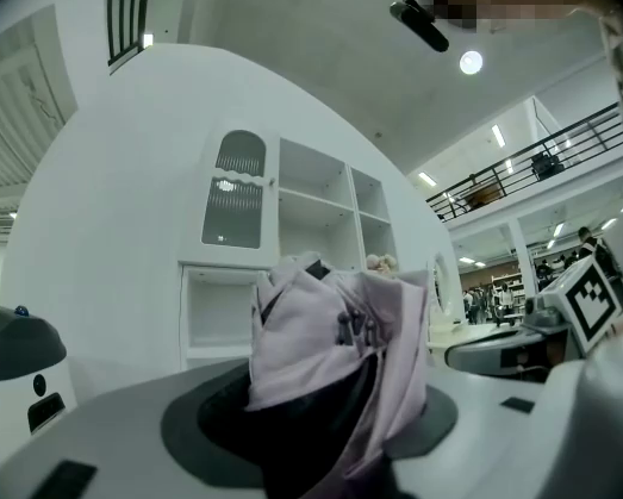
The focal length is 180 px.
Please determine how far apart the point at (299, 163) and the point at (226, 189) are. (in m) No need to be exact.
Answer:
0.44
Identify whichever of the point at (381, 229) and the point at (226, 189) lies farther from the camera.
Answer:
point at (381, 229)
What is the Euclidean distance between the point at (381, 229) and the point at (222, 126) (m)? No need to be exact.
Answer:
0.84
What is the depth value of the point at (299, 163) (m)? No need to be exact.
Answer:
0.82
